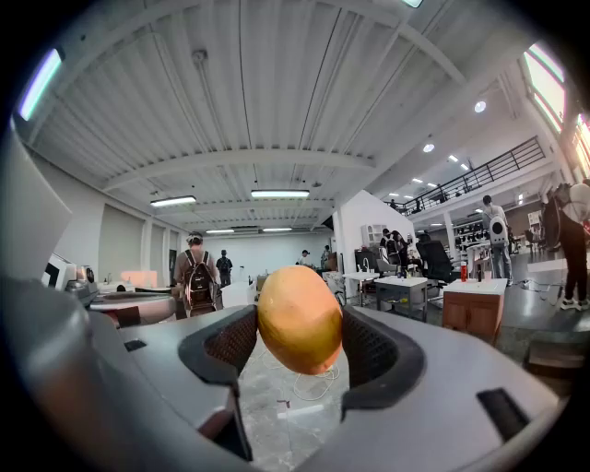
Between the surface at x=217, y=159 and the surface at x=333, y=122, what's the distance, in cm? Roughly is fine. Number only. 182
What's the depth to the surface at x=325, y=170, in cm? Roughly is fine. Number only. 267
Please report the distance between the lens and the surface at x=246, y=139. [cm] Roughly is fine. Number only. 176
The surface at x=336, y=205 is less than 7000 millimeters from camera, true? yes
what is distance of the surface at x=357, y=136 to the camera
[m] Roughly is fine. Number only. 1.79
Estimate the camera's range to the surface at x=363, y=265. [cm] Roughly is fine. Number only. 323
